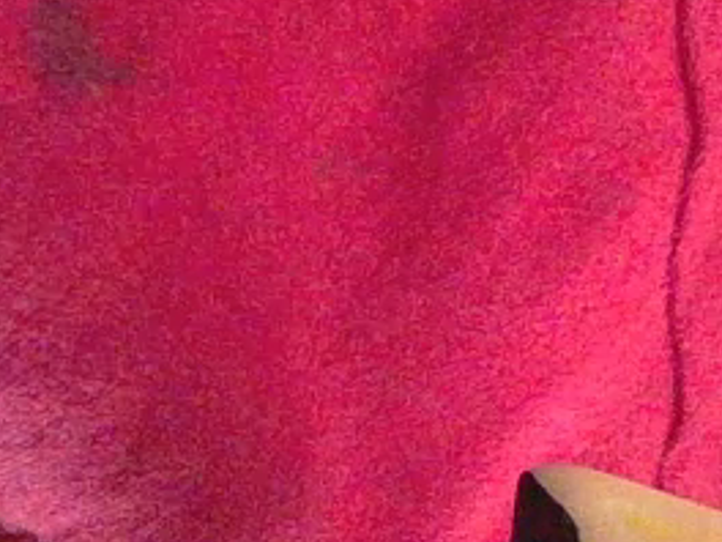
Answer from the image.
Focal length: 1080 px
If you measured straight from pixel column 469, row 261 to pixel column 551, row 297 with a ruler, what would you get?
About 1.5cm apart.

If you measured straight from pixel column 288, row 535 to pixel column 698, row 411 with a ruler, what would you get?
About 8.4cm apart.

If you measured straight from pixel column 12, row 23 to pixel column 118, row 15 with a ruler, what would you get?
About 0.9cm apart.

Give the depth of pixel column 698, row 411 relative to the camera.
It's roughly 17.4cm from the lens.

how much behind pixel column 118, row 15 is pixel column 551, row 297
The gap is 4.6cm.

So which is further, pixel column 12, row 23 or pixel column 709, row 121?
That would be pixel column 709, row 121.

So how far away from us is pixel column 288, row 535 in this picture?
Somewhere near 11.3cm.

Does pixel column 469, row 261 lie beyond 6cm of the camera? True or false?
true

